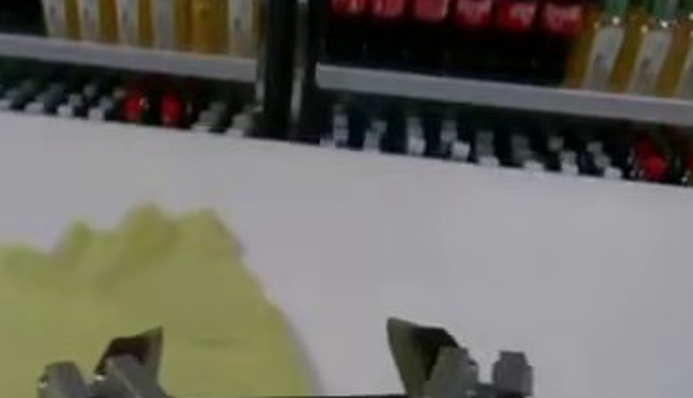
Between point [569, 161] and point [481, 328], the more distant from the lens is point [569, 161].
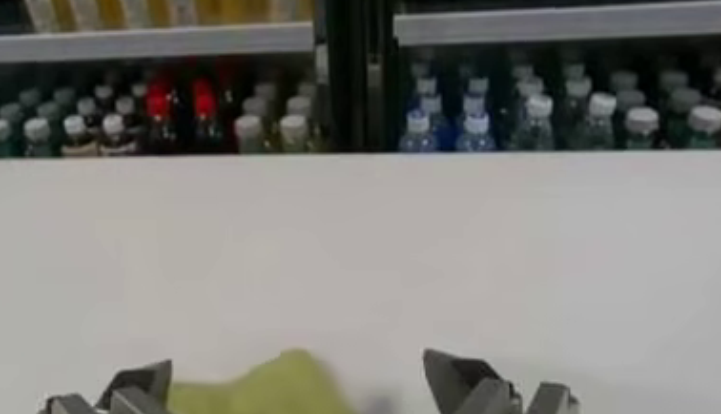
Between point [515, 145] and point [535, 365], the more distant from the lens is point [515, 145].
